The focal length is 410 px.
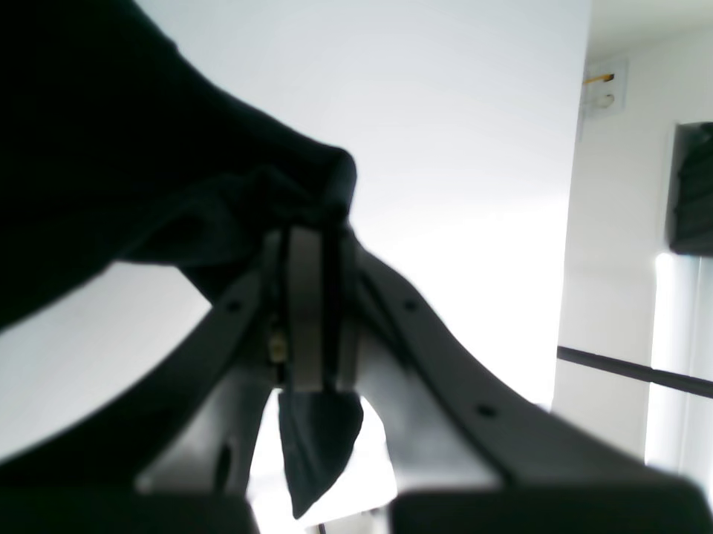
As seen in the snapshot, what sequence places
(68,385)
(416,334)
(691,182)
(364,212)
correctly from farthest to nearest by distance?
1. (691,182)
2. (364,212)
3. (68,385)
4. (416,334)

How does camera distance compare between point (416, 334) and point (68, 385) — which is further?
point (68, 385)

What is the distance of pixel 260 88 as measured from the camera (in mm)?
246

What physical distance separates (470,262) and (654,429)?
43.79 inches

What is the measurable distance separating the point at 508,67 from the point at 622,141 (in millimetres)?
971

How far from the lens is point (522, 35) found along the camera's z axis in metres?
0.378

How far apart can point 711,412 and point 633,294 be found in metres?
0.337

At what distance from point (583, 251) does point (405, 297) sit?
131.1 centimetres

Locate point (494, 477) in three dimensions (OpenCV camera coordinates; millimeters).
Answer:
(16, 25, 50)

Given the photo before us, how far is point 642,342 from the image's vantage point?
1.164 meters

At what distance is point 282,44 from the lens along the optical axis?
0.827 ft

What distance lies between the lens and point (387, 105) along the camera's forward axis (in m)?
0.300

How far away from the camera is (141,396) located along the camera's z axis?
57 millimetres

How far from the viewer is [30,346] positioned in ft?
0.617

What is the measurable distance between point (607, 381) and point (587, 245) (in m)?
0.381

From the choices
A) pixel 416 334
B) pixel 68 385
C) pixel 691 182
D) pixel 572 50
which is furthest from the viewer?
pixel 691 182

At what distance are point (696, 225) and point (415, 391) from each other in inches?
52.30

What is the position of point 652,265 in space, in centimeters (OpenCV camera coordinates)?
(77.3, -0.3, 113.4)

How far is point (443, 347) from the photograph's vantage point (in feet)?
0.238

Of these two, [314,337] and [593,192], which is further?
[593,192]

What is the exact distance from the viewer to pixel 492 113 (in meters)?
0.363

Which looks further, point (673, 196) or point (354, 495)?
point (673, 196)

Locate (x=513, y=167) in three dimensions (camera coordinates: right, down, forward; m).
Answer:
(0.141, -0.090, 0.383)
